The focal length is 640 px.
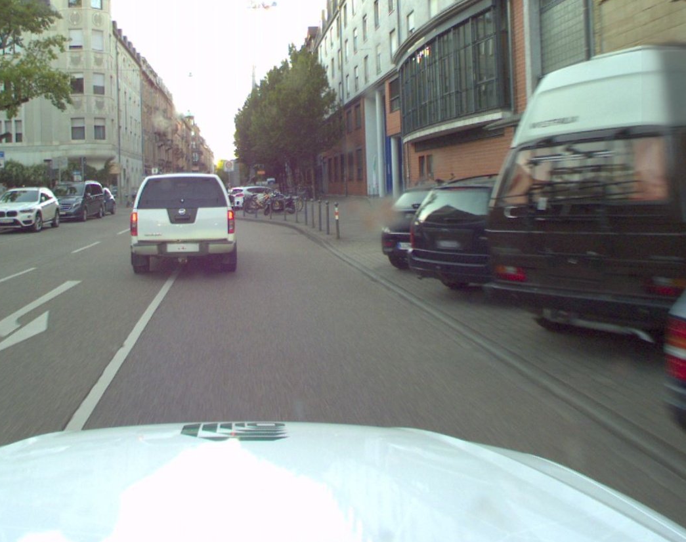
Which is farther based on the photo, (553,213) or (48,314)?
(48,314)

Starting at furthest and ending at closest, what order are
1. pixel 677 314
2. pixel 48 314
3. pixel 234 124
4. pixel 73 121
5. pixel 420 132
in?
pixel 234 124 > pixel 73 121 > pixel 420 132 > pixel 48 314 > pixel 677 314

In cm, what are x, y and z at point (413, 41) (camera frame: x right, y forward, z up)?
(293, 2740, 979)

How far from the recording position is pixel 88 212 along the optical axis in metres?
28.0

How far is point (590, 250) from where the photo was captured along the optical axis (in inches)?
218

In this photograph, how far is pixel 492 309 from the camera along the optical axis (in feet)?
25.3

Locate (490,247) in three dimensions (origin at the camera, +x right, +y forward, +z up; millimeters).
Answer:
(1298, 6286, 251)

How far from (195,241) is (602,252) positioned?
6360 mm

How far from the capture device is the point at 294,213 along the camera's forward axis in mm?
29998

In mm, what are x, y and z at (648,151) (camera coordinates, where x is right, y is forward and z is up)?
(2283, 5342, 949)

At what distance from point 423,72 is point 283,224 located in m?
9.05

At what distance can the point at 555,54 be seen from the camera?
63.5 ft

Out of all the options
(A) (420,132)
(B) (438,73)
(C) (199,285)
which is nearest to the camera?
(C) (199,285)

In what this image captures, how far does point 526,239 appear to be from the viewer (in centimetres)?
592

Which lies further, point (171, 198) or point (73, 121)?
point (73, 121)

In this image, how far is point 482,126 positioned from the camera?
24.1 meters

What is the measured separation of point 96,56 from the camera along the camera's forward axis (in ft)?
154

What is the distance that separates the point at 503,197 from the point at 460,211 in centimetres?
183

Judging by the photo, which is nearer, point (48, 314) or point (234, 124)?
point (48, 314)

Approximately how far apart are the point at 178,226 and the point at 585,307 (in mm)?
6341

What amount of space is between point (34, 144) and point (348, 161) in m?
25.6

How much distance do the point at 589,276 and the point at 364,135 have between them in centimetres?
4022

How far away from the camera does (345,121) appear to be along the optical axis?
4557 centimetres
